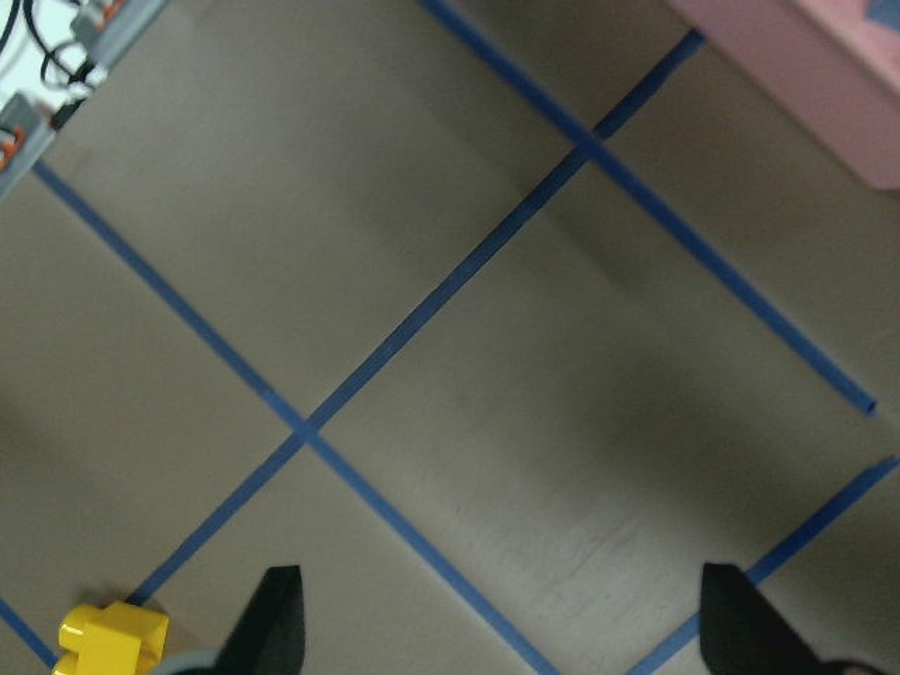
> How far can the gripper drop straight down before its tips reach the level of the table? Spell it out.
Two hundred twenty-four millimetres.
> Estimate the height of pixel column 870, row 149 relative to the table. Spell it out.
Twenty-two millimetres.
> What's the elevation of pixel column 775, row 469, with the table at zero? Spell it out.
Zero millimetres.
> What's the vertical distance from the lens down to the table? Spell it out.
Three hundred eighty-one millimetres.
